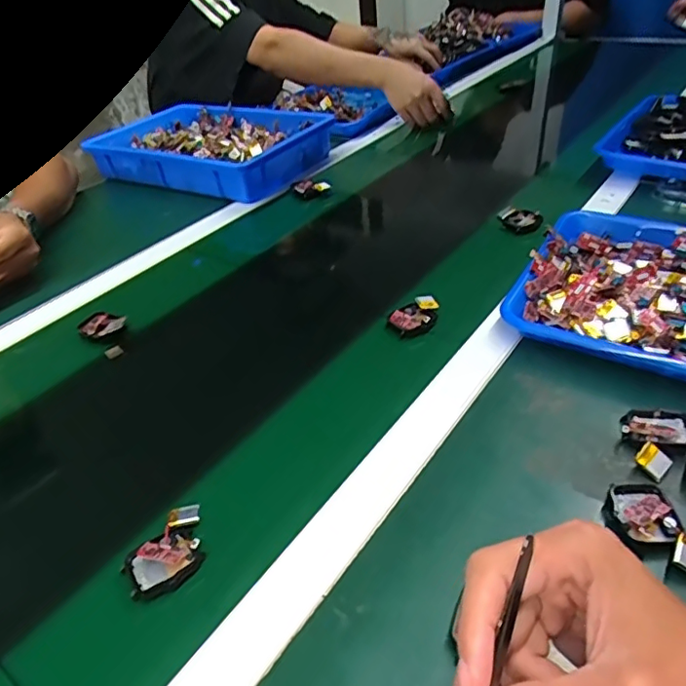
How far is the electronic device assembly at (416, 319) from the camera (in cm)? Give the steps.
Edges: (387, 326), (435, 298)
Physical span ≈ 5.6 cm
Apparent span = √((435 − 387)² + (326 − 298)²) = 56 px
Focal length ≈ 560 px
Distance from the camera = focal length × physical span ÷ apparent span = 560 × 5.6 ÷ 56 = 56.0 cm
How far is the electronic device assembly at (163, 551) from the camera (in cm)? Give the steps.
Edges: (199, 521), (131, 592)
Physical span ≈ 6.6 cm
Apparent span = √((199 − 131)² + (592 − 521)²) = 98 px
Distance from the camera = focal length × physical span ÷ apparent span = 560 × 6.6 ÷ 98 = 37.7 cm
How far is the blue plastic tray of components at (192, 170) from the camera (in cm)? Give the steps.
Edges: (84, 141), (321, 162)
Physical span ≈ 41.3 cm
Apparent span = √((321 − 84)² + (162 − 141)²) = 238 px
Distance from the camera = focal length × physical span ÷ apparent span = 560 × 41.3 ÷ 238 = 97.2 cm
